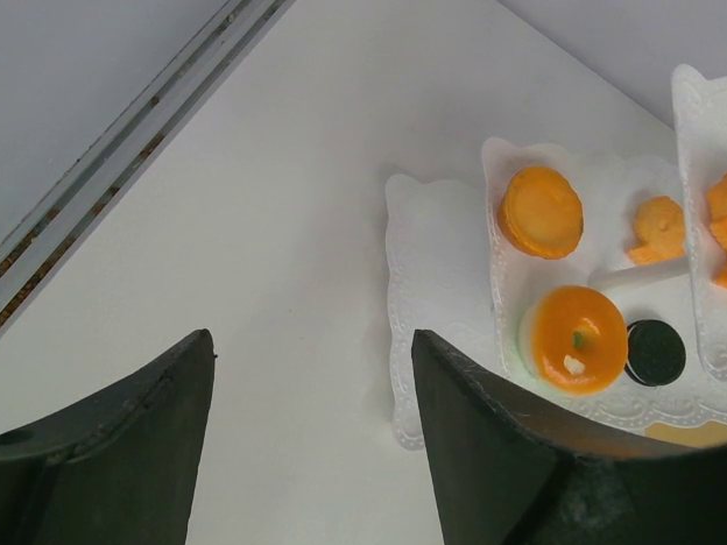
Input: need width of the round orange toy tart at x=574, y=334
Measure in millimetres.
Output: 68 millimetres
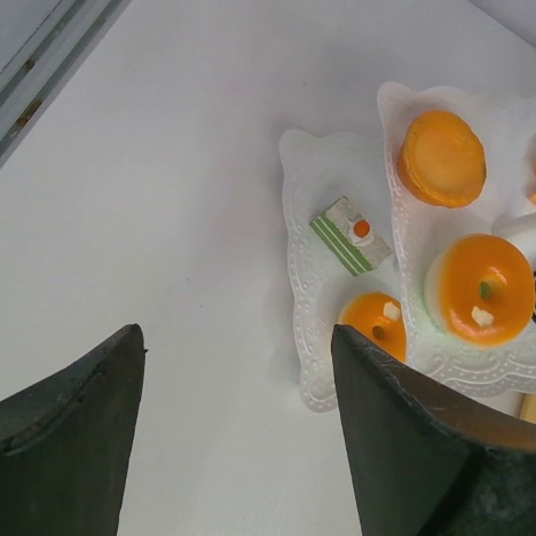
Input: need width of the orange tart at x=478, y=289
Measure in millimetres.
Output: 68 millimetres
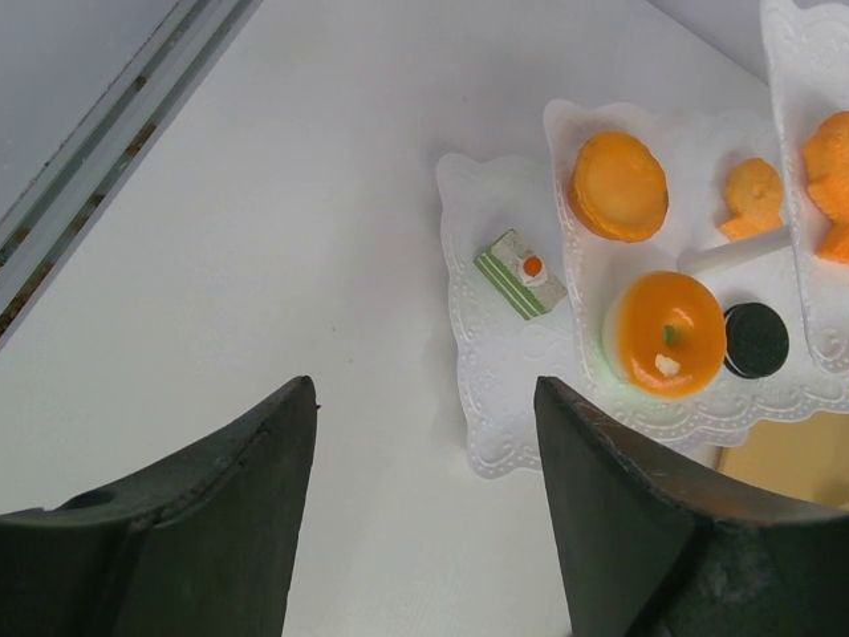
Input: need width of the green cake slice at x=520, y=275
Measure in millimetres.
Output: 41 millimetres
